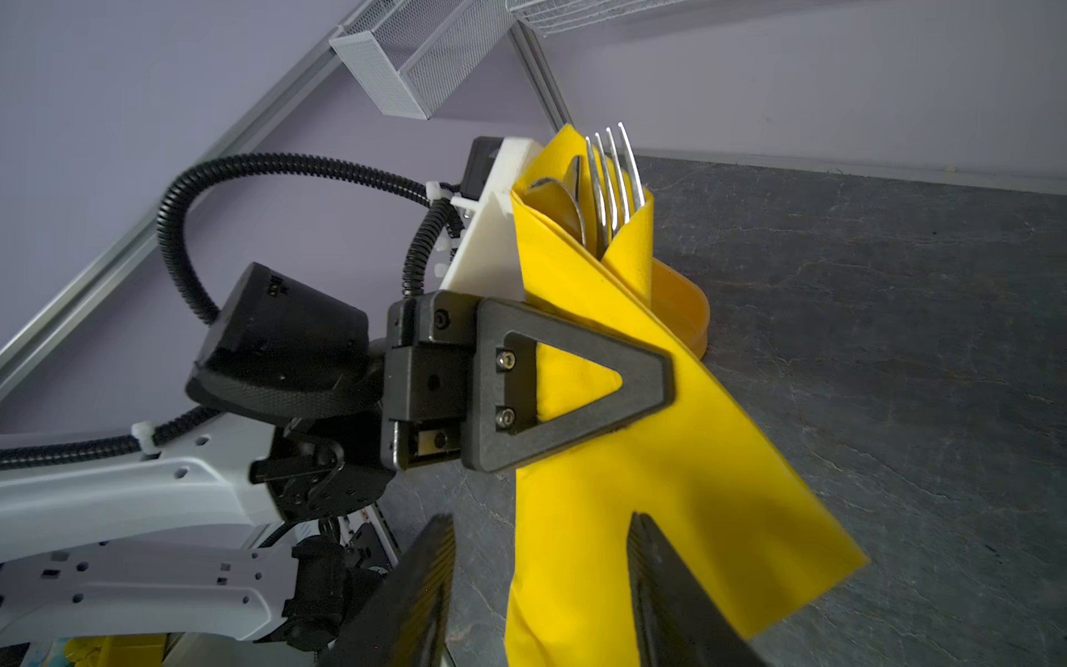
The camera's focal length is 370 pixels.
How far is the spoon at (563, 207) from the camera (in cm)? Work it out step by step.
Physical size ≈ 2.5 cm
Endpoints: (532, 185), (581, 220)
Apparent size = √((581 - 532)² + (220 - 185)²) = 60 px
Distance from the camera = focal length · physical size / apparent size = 370 · 2.5 / 60 = 15.4 cm
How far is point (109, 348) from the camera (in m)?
0.462
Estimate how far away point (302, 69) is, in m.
0.484
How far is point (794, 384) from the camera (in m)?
0.381
